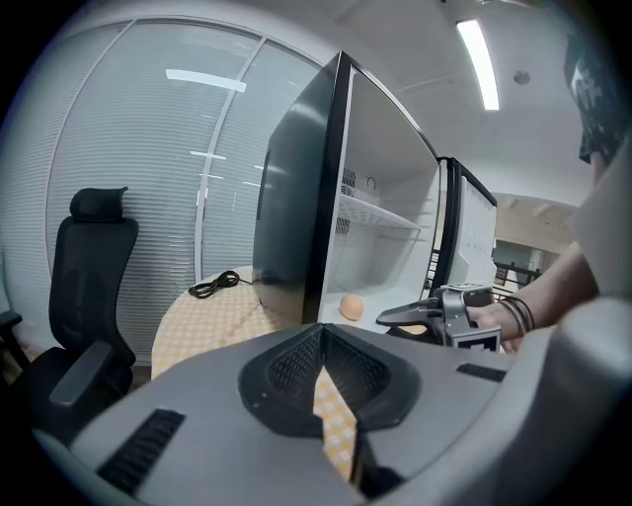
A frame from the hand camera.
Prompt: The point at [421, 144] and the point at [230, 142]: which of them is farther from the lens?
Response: the point at [230, 142]

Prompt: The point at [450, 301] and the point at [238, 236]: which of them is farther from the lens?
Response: the point at [238, 236]

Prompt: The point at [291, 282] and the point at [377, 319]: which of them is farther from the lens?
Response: the point at [377, 319]

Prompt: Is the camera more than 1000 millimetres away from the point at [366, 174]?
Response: no

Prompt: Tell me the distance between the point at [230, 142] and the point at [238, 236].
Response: 525 millimetres

